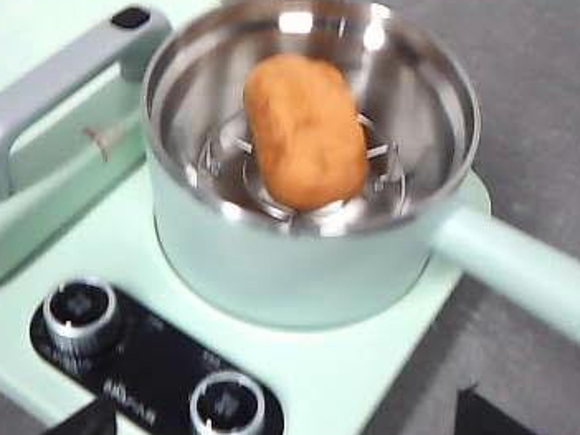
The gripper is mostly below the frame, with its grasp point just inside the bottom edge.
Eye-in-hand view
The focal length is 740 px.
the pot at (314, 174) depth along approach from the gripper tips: 21.8 cm
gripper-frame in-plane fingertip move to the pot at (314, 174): right: 1.3 cm / down: 2.2 cm
